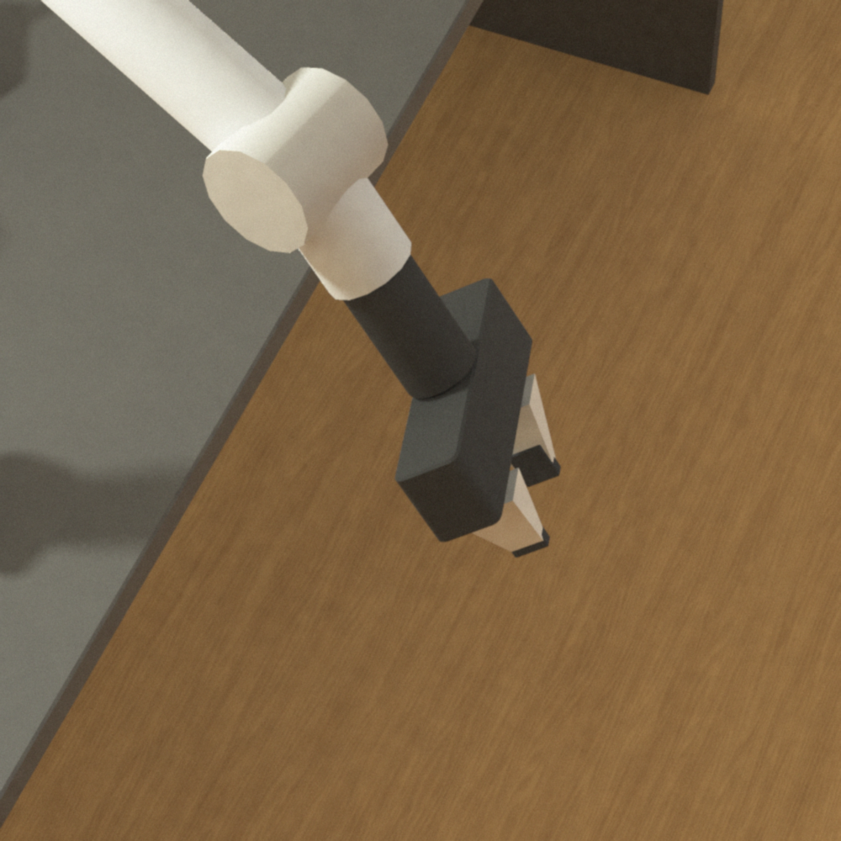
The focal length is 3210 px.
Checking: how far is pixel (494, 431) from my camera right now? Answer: about 1.60 m
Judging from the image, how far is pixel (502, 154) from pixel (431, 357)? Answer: about 1.74 m
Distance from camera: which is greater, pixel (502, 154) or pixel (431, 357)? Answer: pixel (502, 154)
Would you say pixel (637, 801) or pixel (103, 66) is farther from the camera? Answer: pixel (637, 801)
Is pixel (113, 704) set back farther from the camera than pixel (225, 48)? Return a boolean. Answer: true
